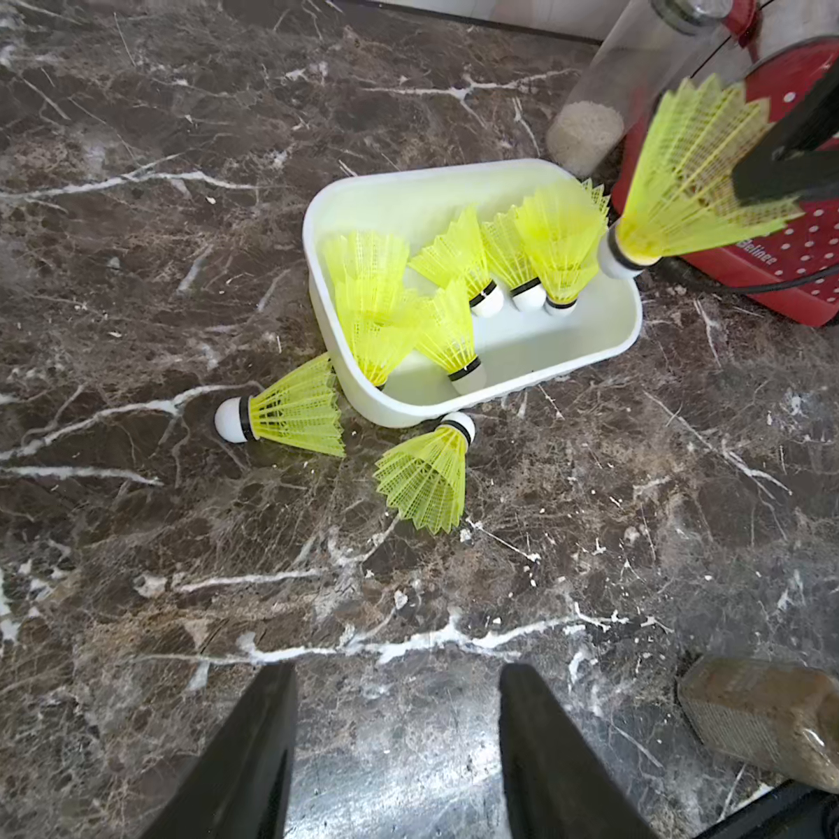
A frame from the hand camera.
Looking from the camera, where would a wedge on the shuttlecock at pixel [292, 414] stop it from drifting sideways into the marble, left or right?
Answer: left
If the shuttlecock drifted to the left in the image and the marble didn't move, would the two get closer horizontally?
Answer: yes
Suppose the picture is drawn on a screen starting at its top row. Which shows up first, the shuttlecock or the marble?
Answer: the marble
